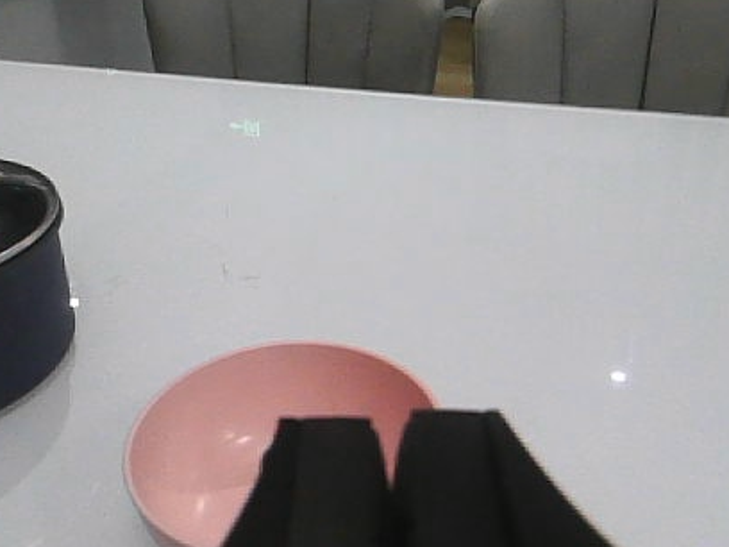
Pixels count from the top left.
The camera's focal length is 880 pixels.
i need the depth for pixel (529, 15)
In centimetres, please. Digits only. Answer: 119.6
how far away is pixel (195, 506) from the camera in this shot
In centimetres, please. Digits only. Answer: 39.4
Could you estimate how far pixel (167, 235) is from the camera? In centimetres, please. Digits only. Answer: 65.5
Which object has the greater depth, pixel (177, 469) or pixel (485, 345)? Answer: pixel (485, 345)
